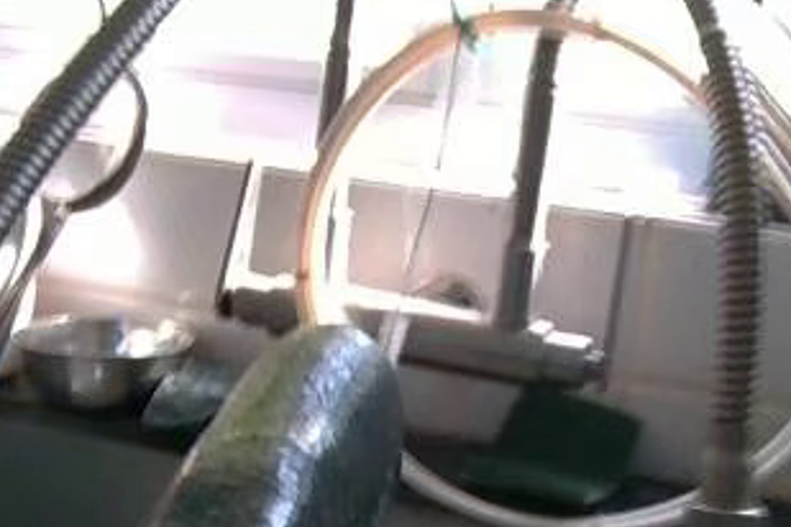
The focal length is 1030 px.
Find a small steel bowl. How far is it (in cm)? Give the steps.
Pixel: (95, 364)
Edge pixels: (20, 360), (176, 367)
Apparent size = sqrt((176 - 20)**2 + (367 - 360)**2) = 156 px
True size ~ 8.2 cm
Distance = focal length * true size / apparent size = 1030 * 8.2 / 156 = 54.1 cm
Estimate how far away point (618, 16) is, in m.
0.432
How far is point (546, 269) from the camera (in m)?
0.480
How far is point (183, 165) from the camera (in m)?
0.539
